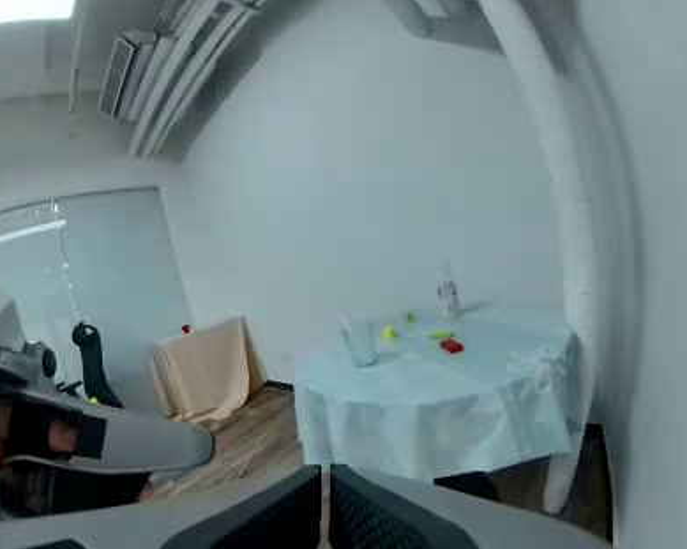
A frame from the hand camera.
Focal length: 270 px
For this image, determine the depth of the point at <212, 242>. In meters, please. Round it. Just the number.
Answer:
2.45
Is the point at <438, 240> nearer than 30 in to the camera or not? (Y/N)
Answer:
N
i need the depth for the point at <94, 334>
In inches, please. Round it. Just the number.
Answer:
58
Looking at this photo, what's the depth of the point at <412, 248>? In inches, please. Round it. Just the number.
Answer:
52
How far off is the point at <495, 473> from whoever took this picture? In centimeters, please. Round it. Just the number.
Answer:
84
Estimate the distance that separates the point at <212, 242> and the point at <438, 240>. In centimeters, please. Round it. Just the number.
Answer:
208
